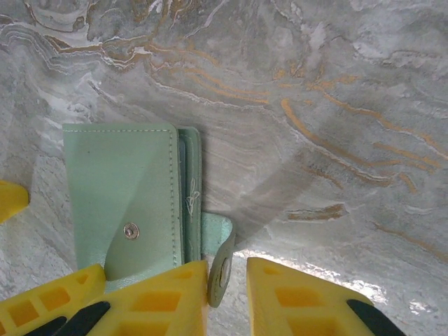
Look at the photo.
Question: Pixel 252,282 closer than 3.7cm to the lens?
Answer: No

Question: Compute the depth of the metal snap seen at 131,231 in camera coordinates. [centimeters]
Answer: Roughly 13.3cm.

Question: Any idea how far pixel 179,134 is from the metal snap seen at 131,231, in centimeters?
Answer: I get 5.3cm.

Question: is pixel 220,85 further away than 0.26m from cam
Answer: No

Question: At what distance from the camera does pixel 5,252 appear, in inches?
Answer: 8.2in from the camera.

